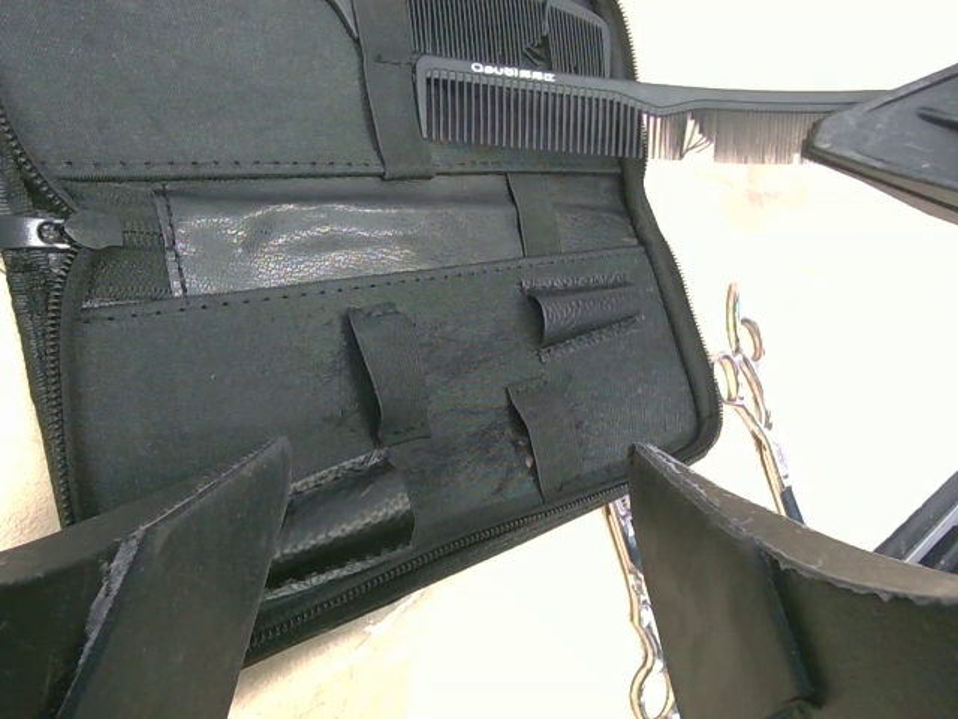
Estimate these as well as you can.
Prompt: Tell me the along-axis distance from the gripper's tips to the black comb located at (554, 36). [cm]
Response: 16.6 centimetres

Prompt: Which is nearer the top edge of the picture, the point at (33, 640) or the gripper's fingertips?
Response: the gripper's fingertips

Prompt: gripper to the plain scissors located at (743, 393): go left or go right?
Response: right

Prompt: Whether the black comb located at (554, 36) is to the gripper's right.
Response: yes

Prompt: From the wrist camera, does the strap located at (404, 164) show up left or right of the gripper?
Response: left

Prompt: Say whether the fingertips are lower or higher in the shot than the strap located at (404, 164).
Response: lower

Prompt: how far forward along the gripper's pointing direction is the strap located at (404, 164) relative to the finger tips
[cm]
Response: 9.2 centimetres

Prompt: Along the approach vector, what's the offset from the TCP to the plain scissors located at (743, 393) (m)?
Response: 0.100 metres

